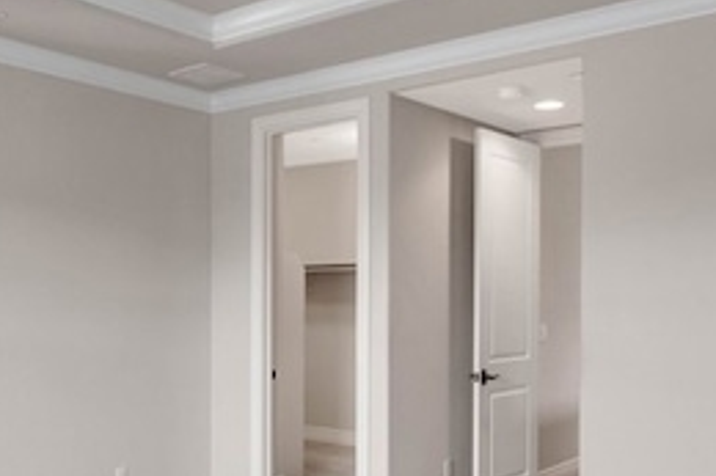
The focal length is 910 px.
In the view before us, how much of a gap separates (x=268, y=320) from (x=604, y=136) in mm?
2156

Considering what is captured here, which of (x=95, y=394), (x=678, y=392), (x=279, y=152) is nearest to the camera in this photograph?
(x=678, y=392)

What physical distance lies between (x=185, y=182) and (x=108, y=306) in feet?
3.11

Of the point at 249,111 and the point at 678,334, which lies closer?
the point at 678,334

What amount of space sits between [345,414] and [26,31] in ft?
15.8

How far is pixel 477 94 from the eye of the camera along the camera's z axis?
16.1 feet

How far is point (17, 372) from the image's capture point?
14.2 ft

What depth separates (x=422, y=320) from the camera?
5004 millimetres

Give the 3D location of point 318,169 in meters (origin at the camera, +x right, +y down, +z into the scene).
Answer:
(-0.38, -0.59, 8.33)

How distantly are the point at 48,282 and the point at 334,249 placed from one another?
3.86 meters

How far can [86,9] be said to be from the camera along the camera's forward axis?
3925 mm

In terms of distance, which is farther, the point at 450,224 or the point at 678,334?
the point at 450,224

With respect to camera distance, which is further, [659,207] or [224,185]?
[224,185]

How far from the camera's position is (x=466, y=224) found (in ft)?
17.9

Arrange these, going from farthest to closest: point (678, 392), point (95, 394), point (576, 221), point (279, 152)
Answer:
point (576, 221), point (279, 152), point (95, 394), point (678, 392)

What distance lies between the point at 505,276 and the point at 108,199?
229cm

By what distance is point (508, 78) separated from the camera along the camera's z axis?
4.54 meters

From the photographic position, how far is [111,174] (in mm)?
4904

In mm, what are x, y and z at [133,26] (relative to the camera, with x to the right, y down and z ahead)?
(-1011, -928, 4158)

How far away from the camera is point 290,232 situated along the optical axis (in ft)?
27.6

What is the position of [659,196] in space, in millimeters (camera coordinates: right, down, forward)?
(1238, -151, 3914)

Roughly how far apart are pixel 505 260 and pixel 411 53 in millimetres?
1381

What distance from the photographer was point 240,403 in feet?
17.2
